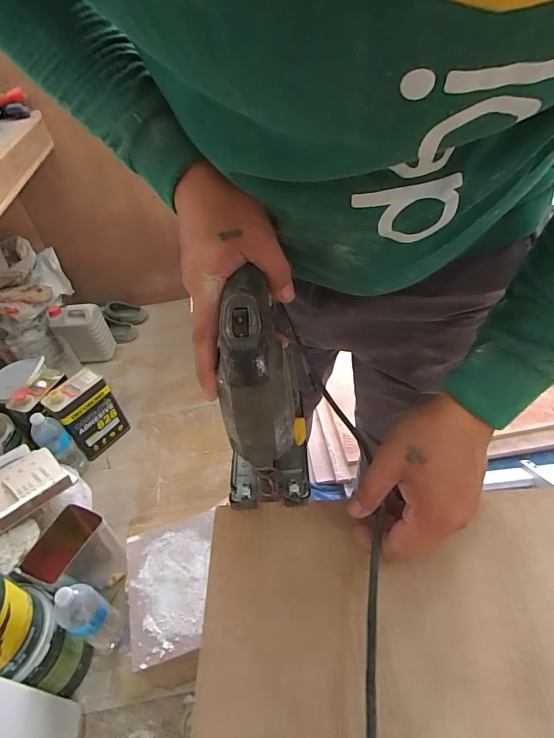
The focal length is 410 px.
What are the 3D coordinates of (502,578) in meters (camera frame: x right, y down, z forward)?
(0.178, 0.165, 0.324)

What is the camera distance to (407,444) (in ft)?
1.041

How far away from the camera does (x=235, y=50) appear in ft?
0.598

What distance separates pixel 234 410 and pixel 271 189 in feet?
0.514

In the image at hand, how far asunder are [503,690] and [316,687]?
0.124m

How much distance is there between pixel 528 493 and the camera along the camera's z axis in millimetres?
376

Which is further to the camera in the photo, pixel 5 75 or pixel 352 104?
pixel 5 75

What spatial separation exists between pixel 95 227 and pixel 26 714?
1549 millimetres

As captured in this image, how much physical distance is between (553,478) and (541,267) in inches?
38.19

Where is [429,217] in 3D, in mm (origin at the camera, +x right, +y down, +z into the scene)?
(101, -101, 273)

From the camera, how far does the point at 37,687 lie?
2.545 ft

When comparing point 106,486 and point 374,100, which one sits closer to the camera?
point 374,100

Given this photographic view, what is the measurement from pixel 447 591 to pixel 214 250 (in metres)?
0.317

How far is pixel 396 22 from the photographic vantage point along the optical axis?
5.88 inches

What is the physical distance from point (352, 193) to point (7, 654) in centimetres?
88.7

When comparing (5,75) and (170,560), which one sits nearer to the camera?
(170,560)

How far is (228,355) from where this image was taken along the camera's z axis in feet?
0.924

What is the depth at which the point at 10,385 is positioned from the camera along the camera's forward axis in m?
1.391

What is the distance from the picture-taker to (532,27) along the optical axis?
142 mm

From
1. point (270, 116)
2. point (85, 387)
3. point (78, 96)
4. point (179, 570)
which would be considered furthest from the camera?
point (85, 387)

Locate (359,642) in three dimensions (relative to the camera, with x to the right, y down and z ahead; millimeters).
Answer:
(61, 202, 304)

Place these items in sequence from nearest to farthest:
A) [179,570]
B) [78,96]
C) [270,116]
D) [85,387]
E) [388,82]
[388,82], [270,116], [78,96], [179,570], [85,387]

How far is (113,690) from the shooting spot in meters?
0.857
